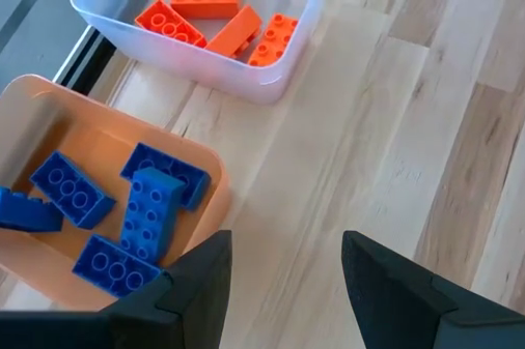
1. Going 30 cm along the direction the fingers point: short of the blue block @ <62, 181> still? (yes/no)
no
2. Quick check: fingertips to the blue studded plastic brick @ <2, 208>, along the approach axis, how far? No need to be exact.
about 11 cm
